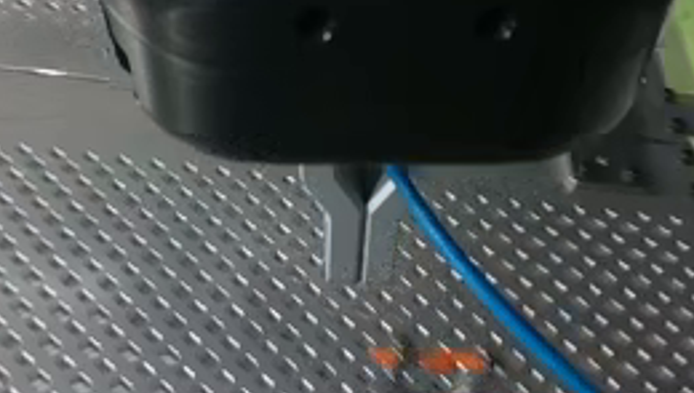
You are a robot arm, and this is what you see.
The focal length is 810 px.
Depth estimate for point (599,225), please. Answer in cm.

50.4 centimeters

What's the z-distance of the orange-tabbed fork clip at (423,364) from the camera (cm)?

42.1 centimeters

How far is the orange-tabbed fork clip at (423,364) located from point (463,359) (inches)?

0.9 inches

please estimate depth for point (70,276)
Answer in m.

0.428 meters

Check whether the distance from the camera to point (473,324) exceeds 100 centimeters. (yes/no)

no

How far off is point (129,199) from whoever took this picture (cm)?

46.8 centimeters

